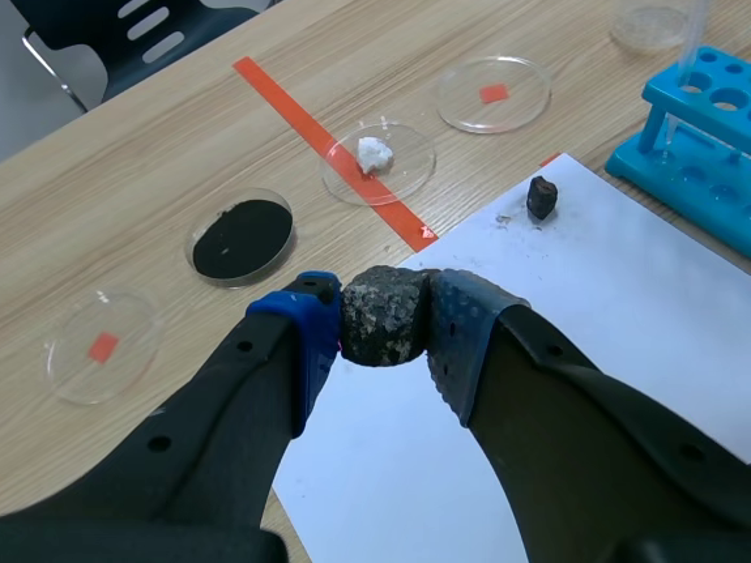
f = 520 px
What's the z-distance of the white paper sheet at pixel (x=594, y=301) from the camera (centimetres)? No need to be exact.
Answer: 31 centimetres
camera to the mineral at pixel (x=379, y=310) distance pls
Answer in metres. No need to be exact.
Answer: 0.13 metres
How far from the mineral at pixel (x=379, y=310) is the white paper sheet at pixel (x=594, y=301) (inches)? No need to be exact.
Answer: 9 inches
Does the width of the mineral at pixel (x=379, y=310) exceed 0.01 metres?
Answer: yes
